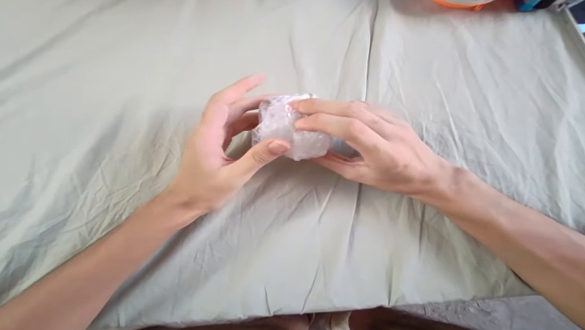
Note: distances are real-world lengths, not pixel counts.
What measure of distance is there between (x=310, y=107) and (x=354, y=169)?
8.4 cm

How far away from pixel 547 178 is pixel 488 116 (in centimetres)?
9.9

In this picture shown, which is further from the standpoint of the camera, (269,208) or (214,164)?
(269,208)

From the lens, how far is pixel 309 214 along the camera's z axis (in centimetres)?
26.7

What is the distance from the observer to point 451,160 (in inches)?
10.99

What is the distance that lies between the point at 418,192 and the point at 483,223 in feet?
0.197

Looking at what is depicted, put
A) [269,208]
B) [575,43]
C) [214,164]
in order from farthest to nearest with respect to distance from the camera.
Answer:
[575,43] → [269,208] → [214,164]

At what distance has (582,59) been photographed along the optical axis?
29.6cm

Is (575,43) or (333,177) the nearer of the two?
(333,177)

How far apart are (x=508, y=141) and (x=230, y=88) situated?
0.297 metres

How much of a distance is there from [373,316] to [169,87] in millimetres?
613

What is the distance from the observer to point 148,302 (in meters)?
0.253

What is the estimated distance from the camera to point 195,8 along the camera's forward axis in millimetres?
300

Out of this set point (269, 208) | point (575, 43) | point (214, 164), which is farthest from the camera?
point (575, 43)

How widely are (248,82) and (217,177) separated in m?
0.101

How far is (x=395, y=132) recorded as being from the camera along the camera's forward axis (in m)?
0.186

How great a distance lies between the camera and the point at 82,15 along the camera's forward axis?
0.950 ft

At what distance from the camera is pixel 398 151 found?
0.594 ft

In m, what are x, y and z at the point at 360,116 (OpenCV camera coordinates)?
(0.046, -0.044, 0.172)

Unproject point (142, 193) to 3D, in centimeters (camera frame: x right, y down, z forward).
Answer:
(-15.8, 3.8, 26.8)

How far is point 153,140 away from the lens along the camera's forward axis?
10.80 inches

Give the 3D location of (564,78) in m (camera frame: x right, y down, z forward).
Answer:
(0.311, -0.132, 0.294)
